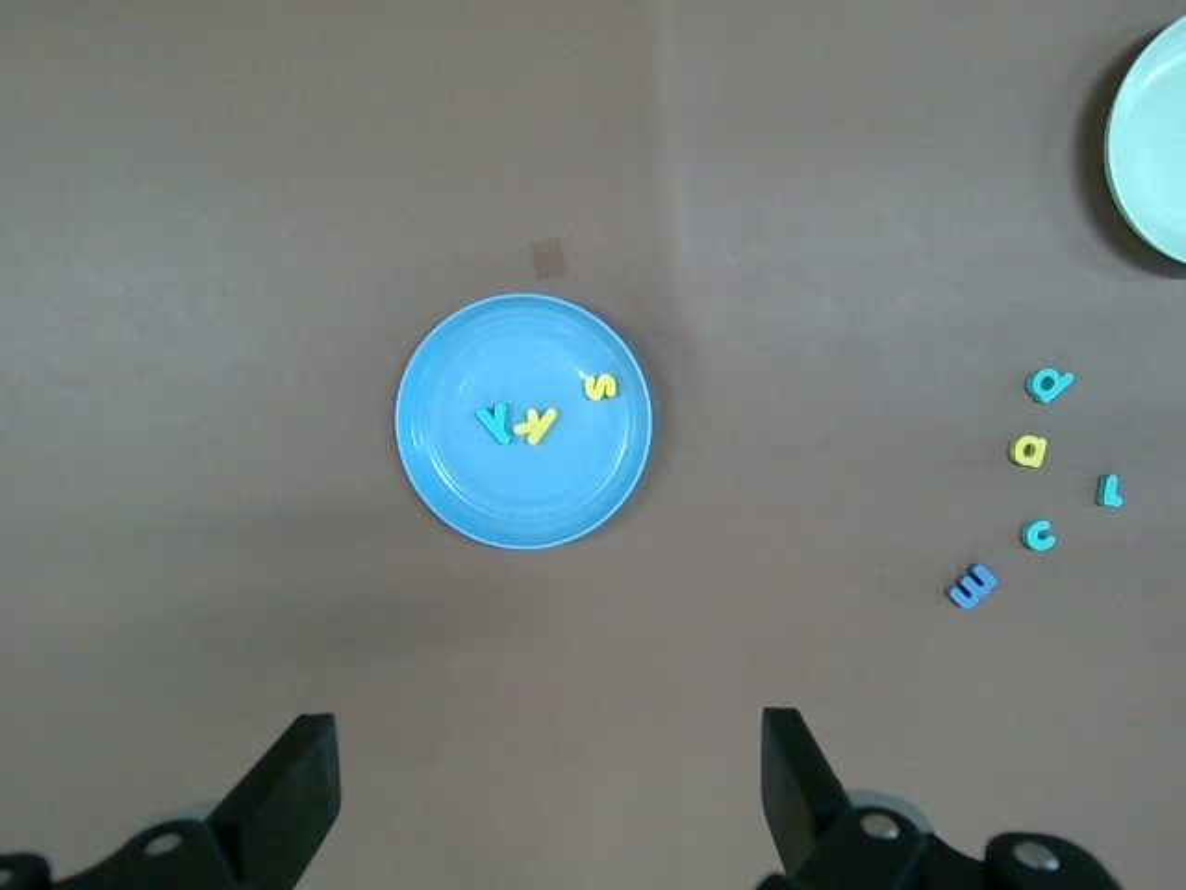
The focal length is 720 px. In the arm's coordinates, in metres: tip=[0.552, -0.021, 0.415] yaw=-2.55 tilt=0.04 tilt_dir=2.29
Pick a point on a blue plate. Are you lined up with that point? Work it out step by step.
Blue plate: pixel (516, 351)
Spot straight below the gripper: (584, 466)
Gap right in the picture ≈ -0.051 m
Gap up in the picture ≈ 0.092 m
Picture right, in the arm's axes = (cos(yaw), sin(yaw)) = (cos(-2.55), sin(-2.55)) = (-0.830, -0.558)
Picture up, in the arm's axes = (-sin(yaw), cos(yaw)) = (0.558, -0.830)
Move = gap right × picture right + gap up × picture up = -0.051 × (-0.830, -0.558) + 0.092 × (0.558, -0.830) = (0.094, -0.048) m
Goal = tip + move = (0.552, -0.021) + (0.094, -0.048) = (0.646, -0.069) m
Distance to move = √(0.094² + (-0.048)²) = 0.106 m
Lined up (within 0.02 m)? 0.106 ≥ 0.02, so no
